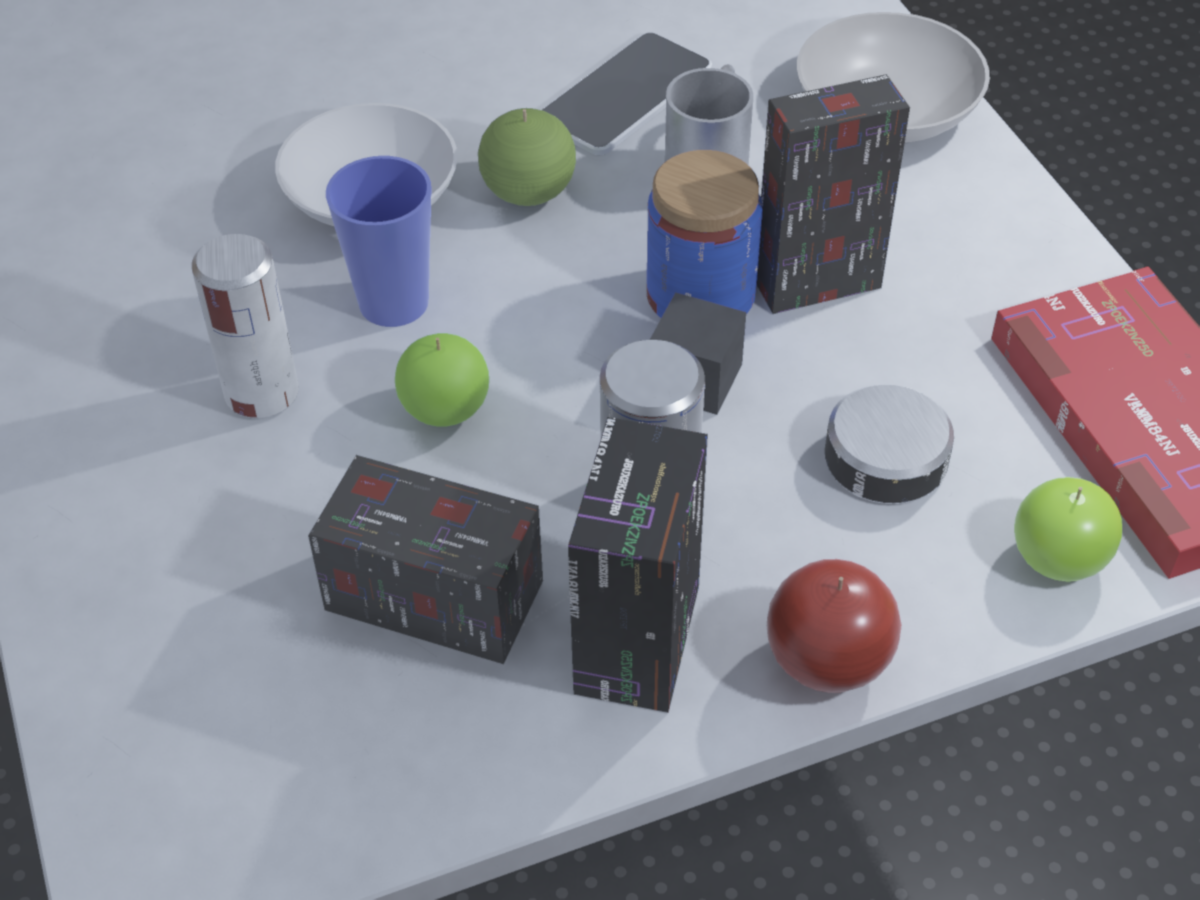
Q: closer one? point <969, 218> / the box located at <428, 558>
A. point <969, 218>
B. the box located at <428, 558>
A: B.
Q: Could you tell me how far apart the block located at <707, 342> and the box located at <428, 558> really are?
A. 58.4cm
B. 40.0cm
C. 27.4cm
A: C.
Q: how far point <501, 0> from the can located at <888, 444>
A. 94.6cm
B. 142.5cm
C. 62.8cm
D. 214.7cm
A: C.
Q: Compute the depth of the block located at <707, 342> in camera coordinates.
A. 175.7cm
B. 120.0cm
A: B.
